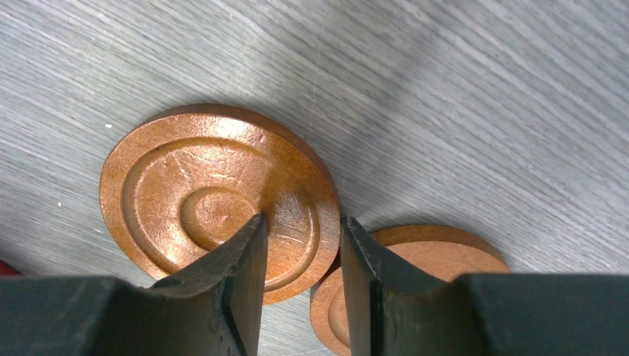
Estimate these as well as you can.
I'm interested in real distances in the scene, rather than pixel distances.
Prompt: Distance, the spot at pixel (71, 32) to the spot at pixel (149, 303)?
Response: about 0.119m

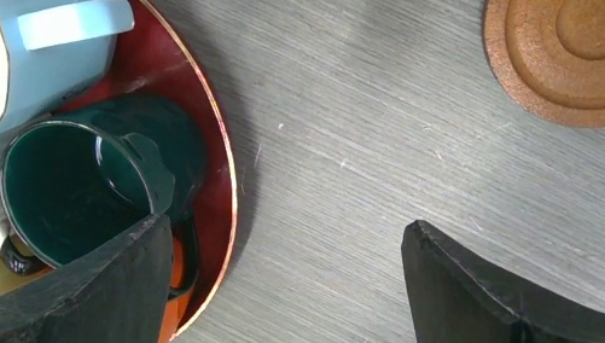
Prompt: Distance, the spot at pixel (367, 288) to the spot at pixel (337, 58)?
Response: about 0.151m

